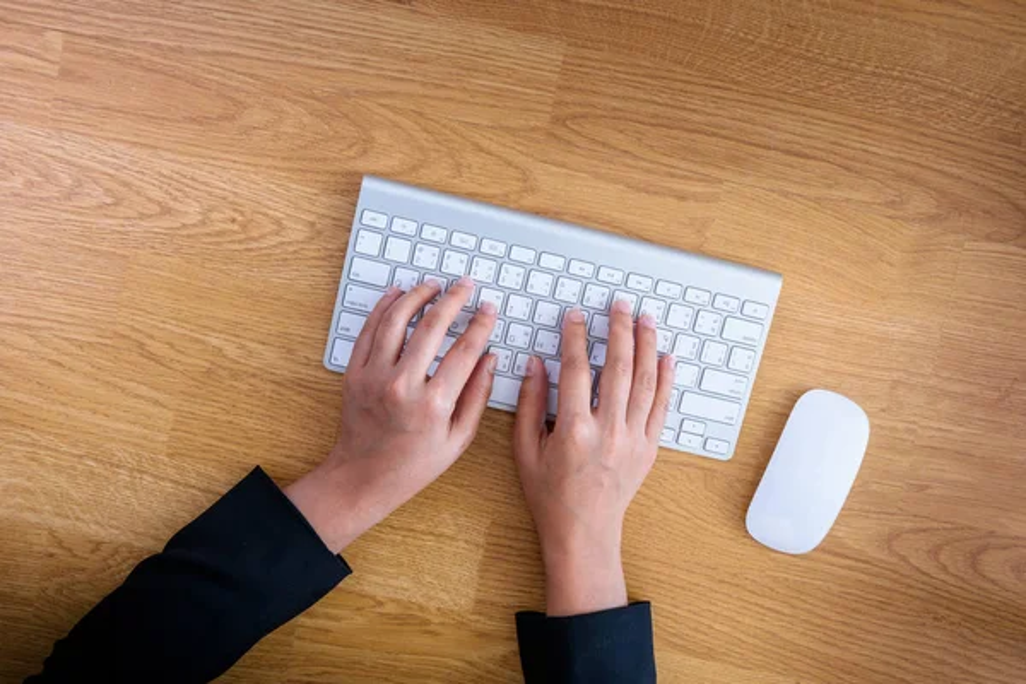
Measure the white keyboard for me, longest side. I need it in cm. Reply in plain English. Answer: Tip to tip, the white keyboard measures about 27.8 centimeters.
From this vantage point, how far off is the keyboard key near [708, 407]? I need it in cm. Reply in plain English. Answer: Seen from the camera, the keyboard key near [708, 407] lies at a depth of 77.7 centimeters.
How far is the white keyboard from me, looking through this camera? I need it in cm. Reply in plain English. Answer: Judging by eye, the white keyboard is 76.1 centimeters from the camera.
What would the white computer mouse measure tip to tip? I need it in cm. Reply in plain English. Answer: The real-world length of the white computer mouse comes to approximately 11.1 centimeters.
